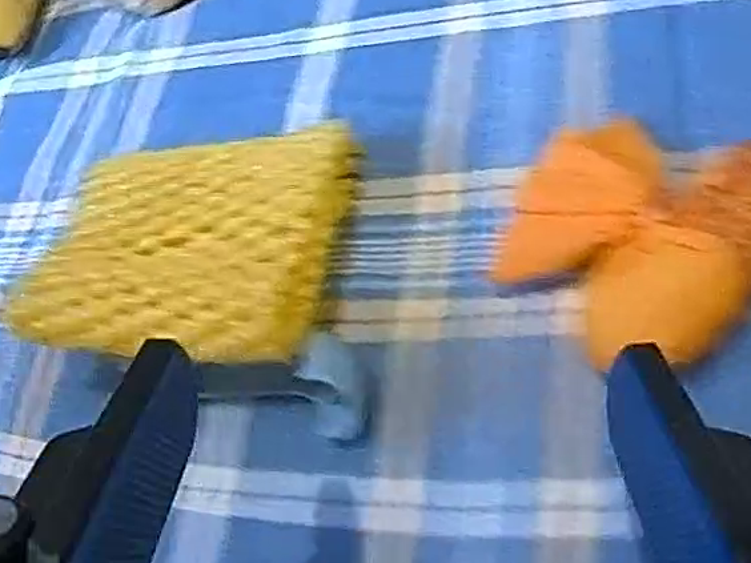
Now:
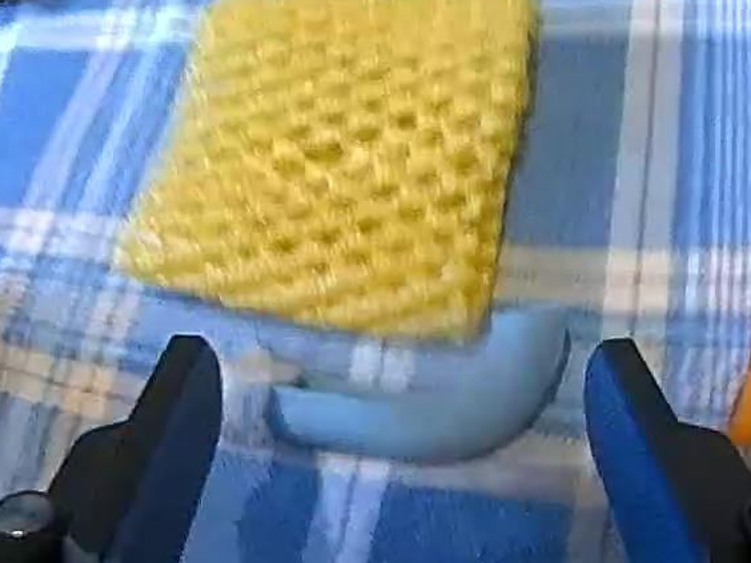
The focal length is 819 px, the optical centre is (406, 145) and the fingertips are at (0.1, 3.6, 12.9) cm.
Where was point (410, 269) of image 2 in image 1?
[268, 233]
